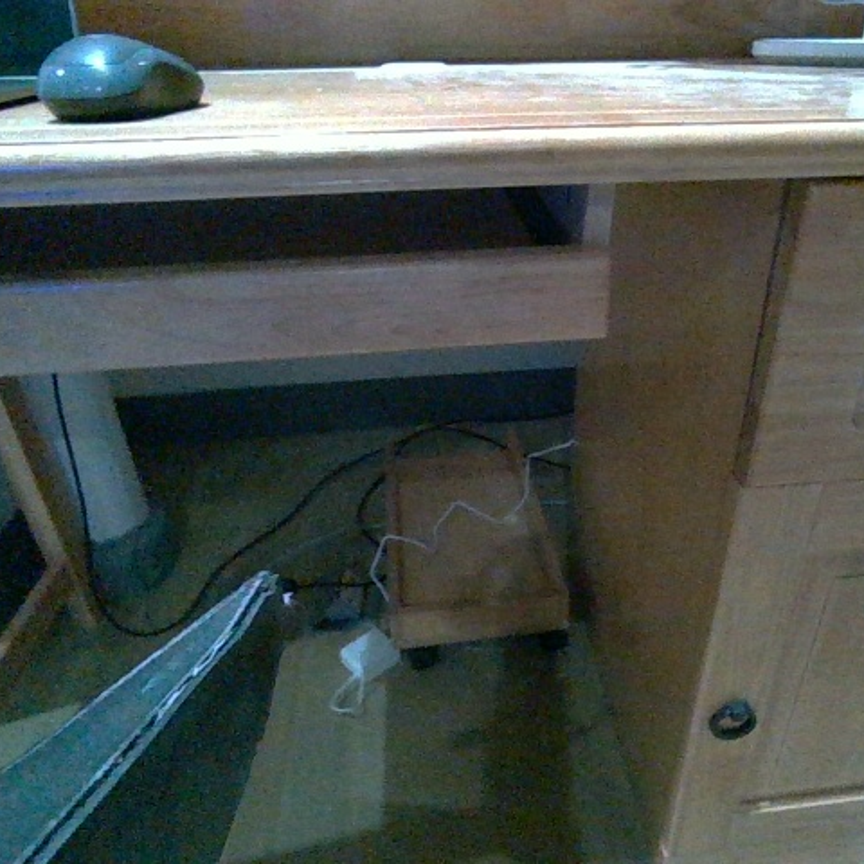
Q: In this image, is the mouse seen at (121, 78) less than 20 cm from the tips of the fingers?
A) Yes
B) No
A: B) No
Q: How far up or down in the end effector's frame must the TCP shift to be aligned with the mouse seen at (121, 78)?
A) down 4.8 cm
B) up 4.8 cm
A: B) up 4.8 cm
